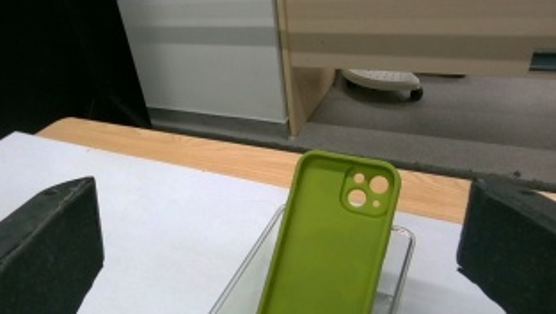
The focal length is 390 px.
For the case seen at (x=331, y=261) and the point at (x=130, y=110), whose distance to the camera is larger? I think the point at (x=130, y=110).
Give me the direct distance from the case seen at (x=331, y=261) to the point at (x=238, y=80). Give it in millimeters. Best guess: 1460 mm.
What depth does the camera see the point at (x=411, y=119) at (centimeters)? Its depth is about 177.4 cm.
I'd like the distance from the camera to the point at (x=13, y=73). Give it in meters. The depth is 1.296 m.
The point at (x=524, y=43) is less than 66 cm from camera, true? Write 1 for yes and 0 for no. 0
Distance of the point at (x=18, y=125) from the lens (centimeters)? I'd say 134.9 cm.
